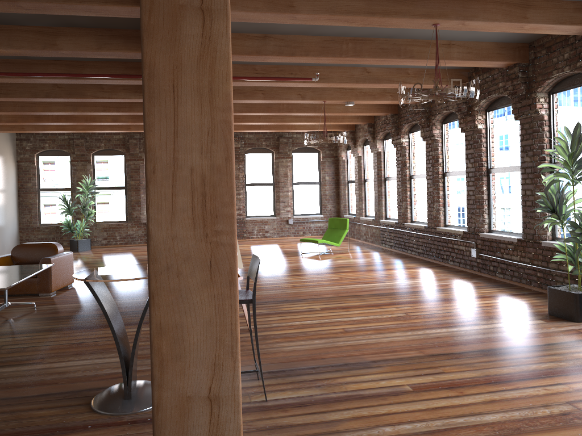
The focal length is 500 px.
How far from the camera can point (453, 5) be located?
199 inches

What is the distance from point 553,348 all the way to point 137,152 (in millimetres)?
12510

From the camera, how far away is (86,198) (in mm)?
14457

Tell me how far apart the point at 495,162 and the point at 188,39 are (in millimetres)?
7385

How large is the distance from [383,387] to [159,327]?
2523mm

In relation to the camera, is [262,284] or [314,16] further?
[262,284]

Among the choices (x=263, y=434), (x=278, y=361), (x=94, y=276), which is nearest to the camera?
(x=263, y=434)

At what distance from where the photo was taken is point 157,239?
5.37ft

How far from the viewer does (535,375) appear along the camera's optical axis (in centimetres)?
383

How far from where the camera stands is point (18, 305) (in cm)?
648

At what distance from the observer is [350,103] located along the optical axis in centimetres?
949

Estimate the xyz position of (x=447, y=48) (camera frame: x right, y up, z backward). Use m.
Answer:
(2.06, 1.93, -6.63)

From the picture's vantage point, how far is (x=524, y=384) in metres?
3.67

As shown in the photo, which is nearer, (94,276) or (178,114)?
(178,114)

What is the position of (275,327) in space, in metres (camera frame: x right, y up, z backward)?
(-0.16, -1.42, -5.38)

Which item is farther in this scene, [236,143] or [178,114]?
[236,143]

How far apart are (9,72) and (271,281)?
4.76 metres

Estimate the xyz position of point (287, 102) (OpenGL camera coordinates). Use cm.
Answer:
(-7, 173, -940)

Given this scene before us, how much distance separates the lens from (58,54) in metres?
5.83

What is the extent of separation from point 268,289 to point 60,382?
388 cm

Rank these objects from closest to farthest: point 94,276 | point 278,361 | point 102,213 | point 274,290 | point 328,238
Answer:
point 94,276 < point 278,361 < point 274,290 < point 328,238 < point 102,213

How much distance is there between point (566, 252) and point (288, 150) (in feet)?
34.9

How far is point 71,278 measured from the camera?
821 cm
